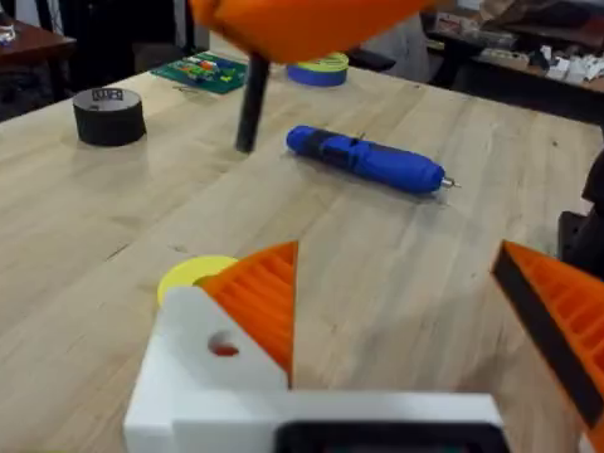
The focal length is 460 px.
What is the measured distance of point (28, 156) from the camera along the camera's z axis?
535mm

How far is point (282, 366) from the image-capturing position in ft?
0.424

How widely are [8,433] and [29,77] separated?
327.2 cm

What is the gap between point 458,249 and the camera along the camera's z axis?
0.487m

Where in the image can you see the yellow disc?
[190,277]

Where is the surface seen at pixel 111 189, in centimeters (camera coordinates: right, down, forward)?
(-21.0, -4.1, 49.8)

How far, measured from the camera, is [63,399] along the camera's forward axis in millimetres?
292

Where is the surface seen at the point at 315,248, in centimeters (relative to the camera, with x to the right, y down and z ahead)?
(1.3, 2.2, 45.8)

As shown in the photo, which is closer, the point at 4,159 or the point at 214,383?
the point at 214,383

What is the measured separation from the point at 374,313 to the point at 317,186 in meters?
0.209

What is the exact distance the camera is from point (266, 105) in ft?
2.474

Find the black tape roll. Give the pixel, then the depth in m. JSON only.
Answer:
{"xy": [110, 116], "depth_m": 0.556}

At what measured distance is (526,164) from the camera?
685 mm

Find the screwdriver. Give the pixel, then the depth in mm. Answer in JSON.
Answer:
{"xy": [366, 160], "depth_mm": 564}

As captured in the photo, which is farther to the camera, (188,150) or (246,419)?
(188,150)

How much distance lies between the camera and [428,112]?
81.1cm

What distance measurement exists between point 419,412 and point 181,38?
275.2cm

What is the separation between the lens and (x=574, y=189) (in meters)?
0.633

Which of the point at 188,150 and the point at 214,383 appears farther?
the point at 188,150
